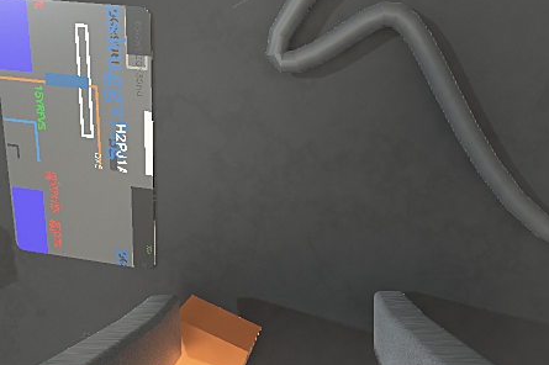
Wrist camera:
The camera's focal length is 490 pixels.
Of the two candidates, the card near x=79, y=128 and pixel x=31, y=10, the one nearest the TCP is the card near x=79, y=128.
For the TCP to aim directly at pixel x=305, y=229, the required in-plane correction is 0.9 centimetres to the right and 2.9 centimetres up.
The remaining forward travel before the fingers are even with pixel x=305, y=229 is 0.7 centimetres.
